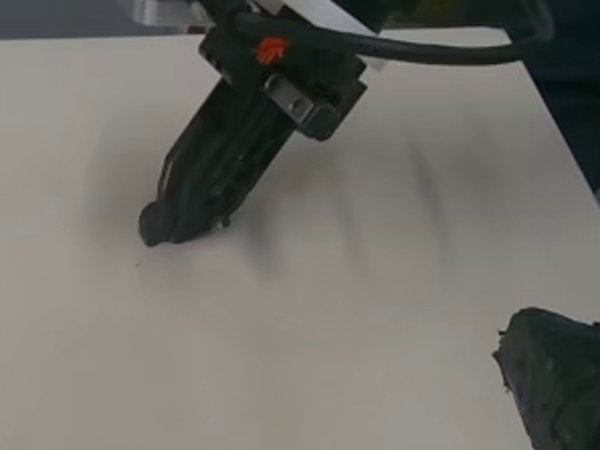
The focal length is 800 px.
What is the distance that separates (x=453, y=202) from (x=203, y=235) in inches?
4.53

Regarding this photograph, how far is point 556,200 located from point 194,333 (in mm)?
183

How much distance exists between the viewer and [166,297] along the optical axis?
0.314 m

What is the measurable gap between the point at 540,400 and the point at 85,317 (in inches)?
9.20

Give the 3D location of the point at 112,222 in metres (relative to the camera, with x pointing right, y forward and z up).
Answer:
(-0.085, 0.355, 0.001)

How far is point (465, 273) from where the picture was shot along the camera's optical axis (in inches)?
13.15

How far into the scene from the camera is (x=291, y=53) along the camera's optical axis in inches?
11.84

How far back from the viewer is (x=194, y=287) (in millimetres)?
319

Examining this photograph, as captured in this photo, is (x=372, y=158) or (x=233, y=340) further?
(x=372, y=158)

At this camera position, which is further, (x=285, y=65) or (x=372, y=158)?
(x=372, y=158)

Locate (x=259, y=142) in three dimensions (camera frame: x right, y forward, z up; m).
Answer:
(-0.017, 0.324, 0.033)

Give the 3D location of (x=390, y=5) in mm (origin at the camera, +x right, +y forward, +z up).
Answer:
(32, 306, 81)

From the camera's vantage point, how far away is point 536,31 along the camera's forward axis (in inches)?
12.87

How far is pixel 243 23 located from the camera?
26.7 cm

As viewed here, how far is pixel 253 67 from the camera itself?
29.7 centimetres

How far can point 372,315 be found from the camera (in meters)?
0.310

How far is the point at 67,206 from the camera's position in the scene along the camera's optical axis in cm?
36.6

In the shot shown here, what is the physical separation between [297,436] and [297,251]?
100 mm

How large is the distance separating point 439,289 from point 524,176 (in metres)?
0.100

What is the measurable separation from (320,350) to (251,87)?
102 millimetres
